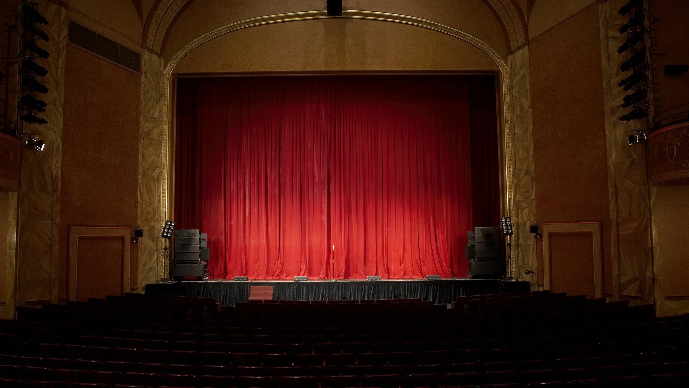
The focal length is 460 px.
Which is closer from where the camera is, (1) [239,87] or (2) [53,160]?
(2) [53,160]

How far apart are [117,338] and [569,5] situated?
12085 mm

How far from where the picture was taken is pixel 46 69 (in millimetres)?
10062

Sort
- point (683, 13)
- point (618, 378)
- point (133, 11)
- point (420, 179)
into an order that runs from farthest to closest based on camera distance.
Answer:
point (420, 179), point (133, 11), point (683, 13), point (618, 378)

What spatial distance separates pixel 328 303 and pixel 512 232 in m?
6.47

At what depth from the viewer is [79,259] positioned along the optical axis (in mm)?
10938

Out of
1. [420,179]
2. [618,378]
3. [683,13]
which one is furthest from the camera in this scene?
[420,179]

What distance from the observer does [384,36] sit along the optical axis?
1396 cm

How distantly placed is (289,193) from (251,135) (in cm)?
235

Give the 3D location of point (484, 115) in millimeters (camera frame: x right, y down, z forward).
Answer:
(4628, -2612, 15328)

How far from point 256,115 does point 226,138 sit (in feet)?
4.11

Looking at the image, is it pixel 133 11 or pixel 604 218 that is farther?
pixel 133 11

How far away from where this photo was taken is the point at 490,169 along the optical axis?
15.2 metres

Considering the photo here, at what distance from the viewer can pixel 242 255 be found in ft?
49.4

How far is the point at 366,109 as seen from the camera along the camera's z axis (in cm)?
1557

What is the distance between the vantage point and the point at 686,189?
9445mm

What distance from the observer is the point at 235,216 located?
598 inches

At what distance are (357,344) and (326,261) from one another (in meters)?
9.72

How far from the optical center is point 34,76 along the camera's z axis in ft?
33.6

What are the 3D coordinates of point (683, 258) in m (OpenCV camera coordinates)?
(6.84, 1.30, 9.34)

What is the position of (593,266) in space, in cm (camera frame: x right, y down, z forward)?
(581, 169, 1078)

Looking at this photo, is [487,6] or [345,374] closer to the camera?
[345,374]

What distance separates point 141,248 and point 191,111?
5061 mm
